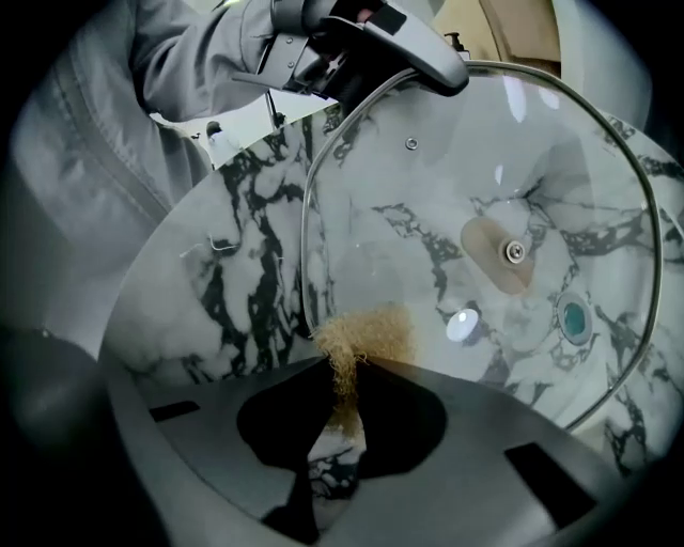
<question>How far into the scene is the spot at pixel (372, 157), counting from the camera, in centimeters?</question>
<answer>19.2 centimeters or so.</answer>
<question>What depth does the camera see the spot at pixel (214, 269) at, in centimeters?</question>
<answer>Around 6.7 centimeters.</answer>
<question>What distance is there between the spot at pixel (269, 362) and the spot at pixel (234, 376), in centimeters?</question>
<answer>It comes to 2.6 centimeters.</answer>
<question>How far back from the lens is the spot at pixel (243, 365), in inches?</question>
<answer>Roughly 3.0 inches.</answer>
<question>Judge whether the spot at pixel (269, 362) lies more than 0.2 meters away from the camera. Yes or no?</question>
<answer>No.</answer>
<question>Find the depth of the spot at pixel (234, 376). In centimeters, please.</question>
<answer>Looks like 6.9 centimeters.</answer>
